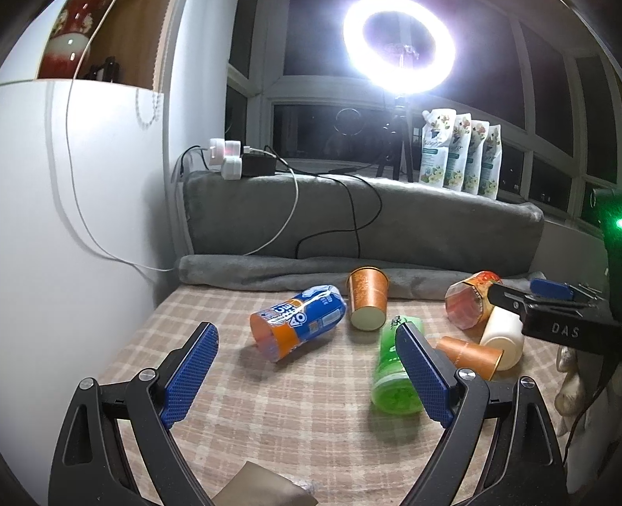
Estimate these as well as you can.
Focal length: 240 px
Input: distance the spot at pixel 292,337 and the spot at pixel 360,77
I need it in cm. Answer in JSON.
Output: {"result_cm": 118.9}
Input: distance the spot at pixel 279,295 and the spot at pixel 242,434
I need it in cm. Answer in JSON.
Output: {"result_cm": 26.3}
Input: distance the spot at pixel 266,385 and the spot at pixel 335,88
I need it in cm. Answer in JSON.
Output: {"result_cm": 119.0}
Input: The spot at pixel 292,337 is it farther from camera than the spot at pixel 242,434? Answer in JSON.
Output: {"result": true}
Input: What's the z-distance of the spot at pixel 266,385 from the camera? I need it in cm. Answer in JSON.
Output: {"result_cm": 24.6}
